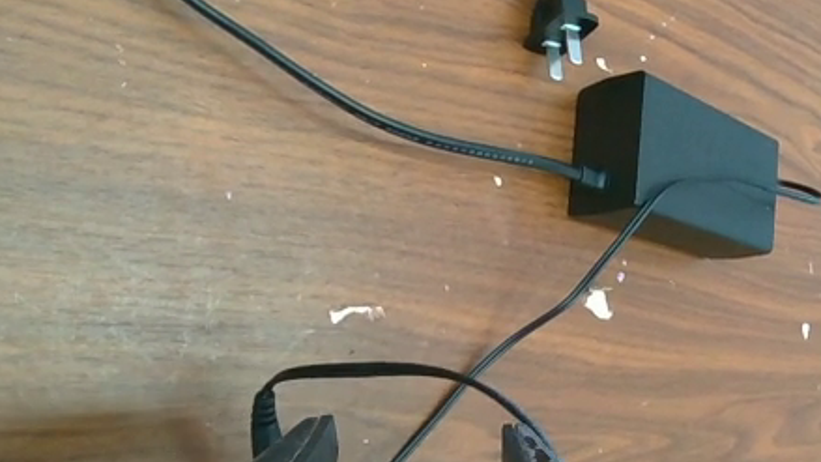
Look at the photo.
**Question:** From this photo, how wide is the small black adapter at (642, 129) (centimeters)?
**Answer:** 6.1 cm wide.

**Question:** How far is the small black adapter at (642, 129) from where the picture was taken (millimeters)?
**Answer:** It's 290 mm away.

